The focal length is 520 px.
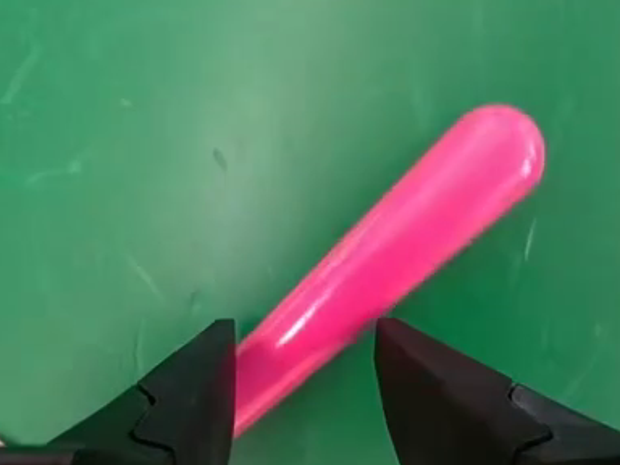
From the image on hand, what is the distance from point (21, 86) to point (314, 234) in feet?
0.27

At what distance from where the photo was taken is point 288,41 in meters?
0.12

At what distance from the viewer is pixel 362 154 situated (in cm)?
12.3

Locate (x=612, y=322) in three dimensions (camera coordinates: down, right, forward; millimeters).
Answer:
(20, 66, 120)

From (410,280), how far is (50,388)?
0.09m

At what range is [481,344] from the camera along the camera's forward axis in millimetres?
120

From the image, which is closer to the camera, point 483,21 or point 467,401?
point 467,401

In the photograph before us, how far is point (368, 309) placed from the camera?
11.4 cm

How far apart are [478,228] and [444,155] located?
1.7cm

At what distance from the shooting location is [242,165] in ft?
0.41

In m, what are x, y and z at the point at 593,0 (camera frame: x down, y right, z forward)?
(-0.051, 0.062, 0.123)

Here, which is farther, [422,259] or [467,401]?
[422,259]

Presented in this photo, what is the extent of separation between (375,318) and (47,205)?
0.08 metres

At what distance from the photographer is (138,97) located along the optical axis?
0.13m

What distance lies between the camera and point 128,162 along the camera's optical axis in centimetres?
12.5

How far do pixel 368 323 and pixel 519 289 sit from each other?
3.5 cm

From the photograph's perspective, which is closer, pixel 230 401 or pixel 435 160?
pixel 230 401

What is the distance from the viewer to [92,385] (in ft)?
0.40

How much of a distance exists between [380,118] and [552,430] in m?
0.08

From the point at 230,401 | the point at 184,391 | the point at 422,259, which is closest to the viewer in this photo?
the point at 184,391

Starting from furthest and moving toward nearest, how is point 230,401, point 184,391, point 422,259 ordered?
point 422,259
point 230,401
point 184,391

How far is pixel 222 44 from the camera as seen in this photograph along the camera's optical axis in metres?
0.12

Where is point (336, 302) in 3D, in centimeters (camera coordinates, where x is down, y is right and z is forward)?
(1.5, 0.5, 11.3)
